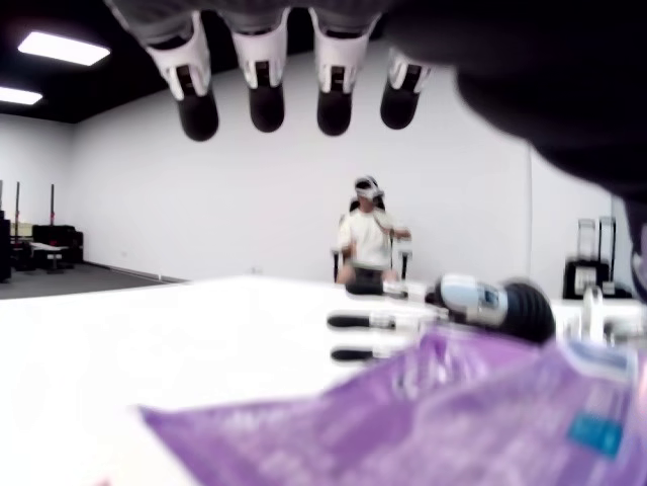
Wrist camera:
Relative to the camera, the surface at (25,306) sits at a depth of 45.9 cm.
